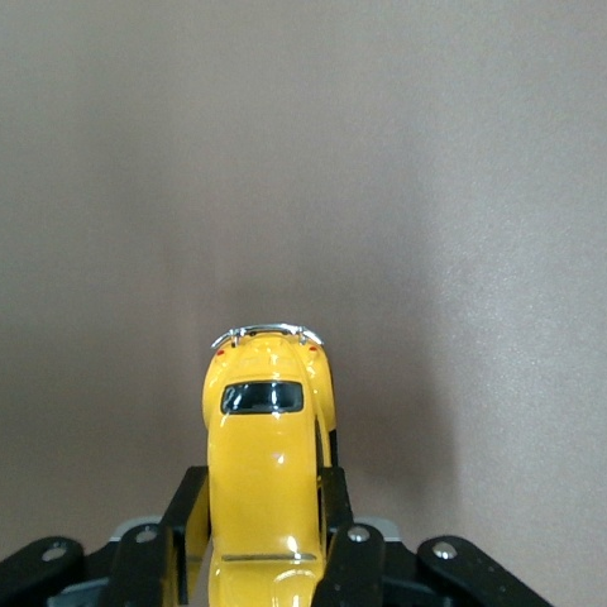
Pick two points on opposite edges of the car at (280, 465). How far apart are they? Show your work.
Actual size: about 3.9 cm
Endpoints: (209, 465), (330, 465)
Size in the image = 330 - 209 = 121 px
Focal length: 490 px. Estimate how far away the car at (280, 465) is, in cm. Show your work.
Depth = focal length * actual size / size in the image = 490 * 3.9 / 121 = 15.8 cm
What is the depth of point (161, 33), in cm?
20.0
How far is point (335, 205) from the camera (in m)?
0.185
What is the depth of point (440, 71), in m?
0.178
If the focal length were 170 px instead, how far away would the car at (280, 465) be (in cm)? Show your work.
Depth = focal length * actual size / size in the image = 170 * 3.9 / 121 = 5.5 cm
